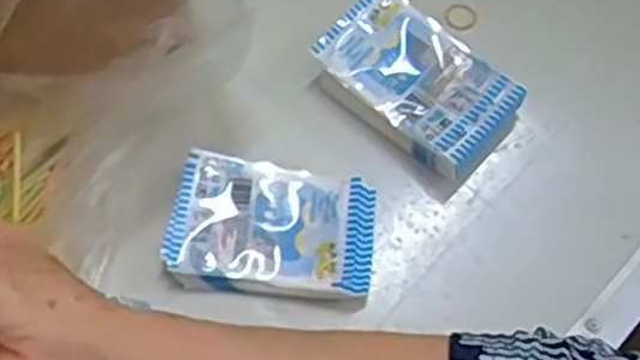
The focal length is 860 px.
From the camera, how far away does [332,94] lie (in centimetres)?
53.1

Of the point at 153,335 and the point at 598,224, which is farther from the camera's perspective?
the point at 598,224

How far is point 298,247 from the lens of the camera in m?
0.494

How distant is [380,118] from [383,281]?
0.318 ft

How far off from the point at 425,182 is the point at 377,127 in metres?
0.044

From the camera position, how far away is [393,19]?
52.6 centimetres

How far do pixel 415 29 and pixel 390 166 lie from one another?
86 mm

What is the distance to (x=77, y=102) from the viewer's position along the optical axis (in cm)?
50.3

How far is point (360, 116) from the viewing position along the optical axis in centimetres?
52.7

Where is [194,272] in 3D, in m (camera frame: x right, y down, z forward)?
(-0.070, 0.051, 0.481)

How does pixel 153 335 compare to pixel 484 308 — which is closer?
pixel 153 335

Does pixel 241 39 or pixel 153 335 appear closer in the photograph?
pixel 153 335

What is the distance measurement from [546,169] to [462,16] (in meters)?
0.116

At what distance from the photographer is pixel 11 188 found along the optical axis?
1.653 ft

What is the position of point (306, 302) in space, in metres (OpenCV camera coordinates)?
(-0.008, 0.068, 0.484)

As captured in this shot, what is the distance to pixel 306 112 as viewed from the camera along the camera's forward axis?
53.8 centimetres

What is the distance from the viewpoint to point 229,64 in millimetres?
482

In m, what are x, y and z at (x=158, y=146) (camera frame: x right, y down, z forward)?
(-0.096, -0.020, 0.511)

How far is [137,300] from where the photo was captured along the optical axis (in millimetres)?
489

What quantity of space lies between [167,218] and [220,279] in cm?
5.4

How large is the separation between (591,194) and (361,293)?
0.155 metres
